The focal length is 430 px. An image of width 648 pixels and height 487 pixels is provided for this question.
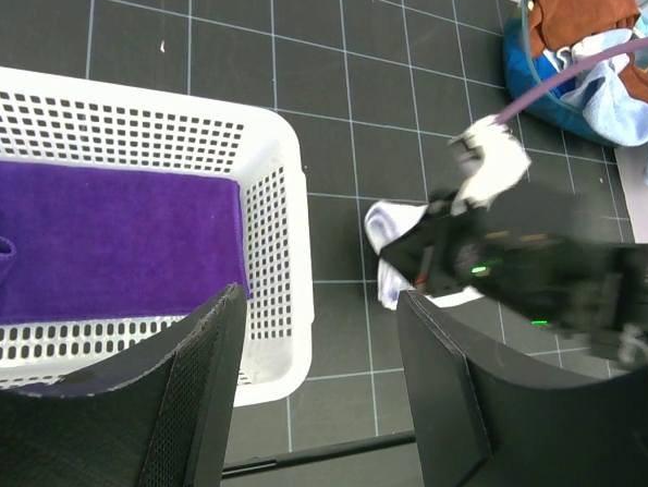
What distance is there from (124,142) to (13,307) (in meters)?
0.17

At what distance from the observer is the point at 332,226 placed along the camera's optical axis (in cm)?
52.7

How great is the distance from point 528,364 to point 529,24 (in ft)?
2.45

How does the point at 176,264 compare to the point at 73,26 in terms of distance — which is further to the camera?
the point at 73,26

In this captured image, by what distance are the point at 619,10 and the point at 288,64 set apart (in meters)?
0.56

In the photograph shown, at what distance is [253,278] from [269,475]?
0.20 metres

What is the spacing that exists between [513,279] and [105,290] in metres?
0.35

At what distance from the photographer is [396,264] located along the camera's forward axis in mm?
437

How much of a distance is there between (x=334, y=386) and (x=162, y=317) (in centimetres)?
20.2

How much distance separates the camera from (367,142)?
57.6 centimetres

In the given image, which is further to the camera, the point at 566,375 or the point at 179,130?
the point at 179,130

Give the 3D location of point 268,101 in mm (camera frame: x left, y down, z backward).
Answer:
(69, -176, -533)

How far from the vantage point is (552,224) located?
254mm

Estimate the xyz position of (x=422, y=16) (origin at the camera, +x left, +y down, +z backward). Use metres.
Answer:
(-0.156, -0.360, -0.675)

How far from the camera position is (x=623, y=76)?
0.76 metres

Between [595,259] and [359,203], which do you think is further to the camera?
[359,203]

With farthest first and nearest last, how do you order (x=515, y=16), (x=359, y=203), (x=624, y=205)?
(x=624, y=205) → (x=515, y=16) → (x=359, y=203)

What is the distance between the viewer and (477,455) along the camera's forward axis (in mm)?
73

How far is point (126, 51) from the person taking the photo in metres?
0.48

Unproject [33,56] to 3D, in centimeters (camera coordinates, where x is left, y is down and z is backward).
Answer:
(29.7, -19.2, -43.9)

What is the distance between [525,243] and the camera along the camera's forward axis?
0.847 feet

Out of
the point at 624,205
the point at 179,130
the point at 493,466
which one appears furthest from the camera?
the point at 624,205

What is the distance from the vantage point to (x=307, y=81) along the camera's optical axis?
56.2 cm
